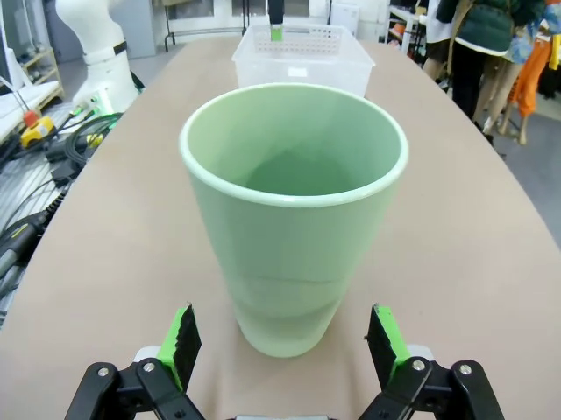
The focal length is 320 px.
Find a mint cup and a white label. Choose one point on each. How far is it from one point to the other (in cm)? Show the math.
Mint cup: pixel (294, 165), depth ≈ 17.5 cm
White label: pixel (294, 72), depth ≈ 43.3 cm
Difference in the image plane ≈ 18.8 cm
Depth difference = 43.3 − 17.5 = 25.8 cm
Total distance = √(difference in the image plane² + depth difference²) = √(18.8² + 25.8²) = 31.9 cm
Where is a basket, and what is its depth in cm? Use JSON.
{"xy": [318, 54], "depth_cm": 64.7}
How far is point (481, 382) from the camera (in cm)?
7.6
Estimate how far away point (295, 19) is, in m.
3.18
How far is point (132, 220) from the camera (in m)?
0.30
